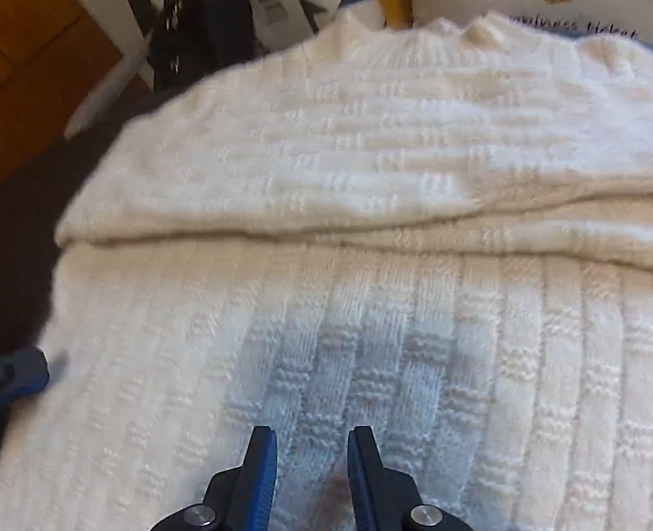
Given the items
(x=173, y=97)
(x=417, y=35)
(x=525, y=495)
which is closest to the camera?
(x=525, y=495)

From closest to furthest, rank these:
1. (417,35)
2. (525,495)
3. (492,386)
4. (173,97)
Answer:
1. (525,495)
2. (492,386)
3. (417,35)
4. (173,97)

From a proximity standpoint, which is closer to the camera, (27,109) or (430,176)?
(430,176)

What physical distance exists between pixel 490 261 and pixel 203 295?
136 mm

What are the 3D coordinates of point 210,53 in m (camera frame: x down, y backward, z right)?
(-0.402, -0.661, -0.206)

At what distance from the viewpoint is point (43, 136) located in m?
1.052

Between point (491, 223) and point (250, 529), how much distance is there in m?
0.138

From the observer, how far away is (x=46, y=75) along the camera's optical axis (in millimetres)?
1031

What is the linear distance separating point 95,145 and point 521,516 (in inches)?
22.61

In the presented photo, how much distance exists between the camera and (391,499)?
80 mm

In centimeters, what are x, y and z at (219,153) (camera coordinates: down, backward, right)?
(-6.8, -23.0, -6.3)

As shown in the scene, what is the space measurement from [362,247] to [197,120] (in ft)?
0.563

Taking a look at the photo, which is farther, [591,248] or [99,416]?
[99,416]

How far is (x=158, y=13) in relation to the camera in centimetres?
76.8

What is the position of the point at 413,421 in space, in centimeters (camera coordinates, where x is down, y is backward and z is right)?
(5.3, -13.1, 3.1)

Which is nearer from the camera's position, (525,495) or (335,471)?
(525,495)

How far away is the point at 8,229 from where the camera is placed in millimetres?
482

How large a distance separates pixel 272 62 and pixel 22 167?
70.0cm

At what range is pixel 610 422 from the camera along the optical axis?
0.346 feet

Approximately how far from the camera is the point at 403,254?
173 mm

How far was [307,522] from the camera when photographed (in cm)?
12.1

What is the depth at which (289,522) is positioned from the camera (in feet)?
0.401

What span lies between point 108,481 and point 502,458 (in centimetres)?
17.2
